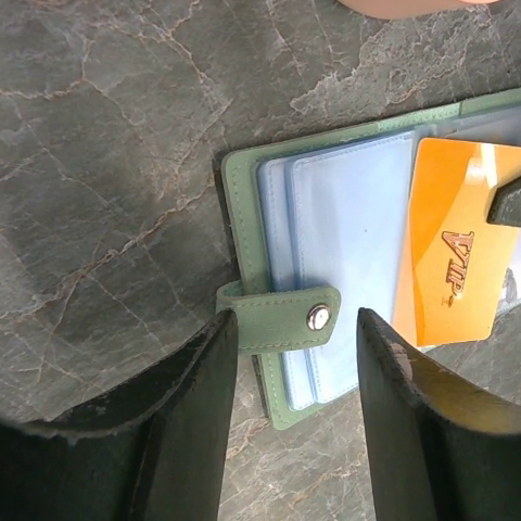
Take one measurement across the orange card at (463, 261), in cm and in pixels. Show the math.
True size ≈ 8.2 cm
Edge pixels: (452, 342), (481, 143)
Apparent size = √((481 − 452)² + (342 − 143)²) = 201 px
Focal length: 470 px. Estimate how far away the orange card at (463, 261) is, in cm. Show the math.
Depth = focal length × true size ÷ apparent size = 470 × 8.2 ÷ 201 = 19.2 cm
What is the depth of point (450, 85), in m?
0.18
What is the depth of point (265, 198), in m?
0.15
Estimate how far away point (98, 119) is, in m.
0.12
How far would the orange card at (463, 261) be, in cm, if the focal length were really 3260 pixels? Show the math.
Depth = focal length × true size ÷ apparent size = 3260 × 8.2 ÷ 201 = 133.0 cm
